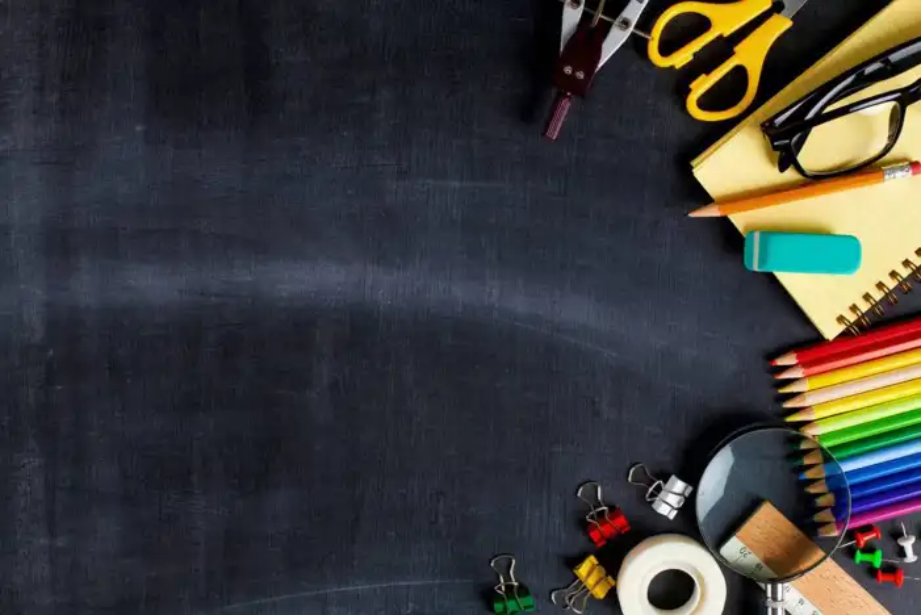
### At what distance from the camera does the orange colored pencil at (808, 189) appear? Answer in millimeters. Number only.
650

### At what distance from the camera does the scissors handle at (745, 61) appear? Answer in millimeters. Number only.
652

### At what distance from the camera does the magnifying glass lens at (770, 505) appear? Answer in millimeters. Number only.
676

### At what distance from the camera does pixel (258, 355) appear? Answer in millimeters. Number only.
675

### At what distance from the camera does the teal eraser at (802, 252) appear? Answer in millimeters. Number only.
651

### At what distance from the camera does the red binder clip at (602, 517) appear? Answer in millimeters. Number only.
679

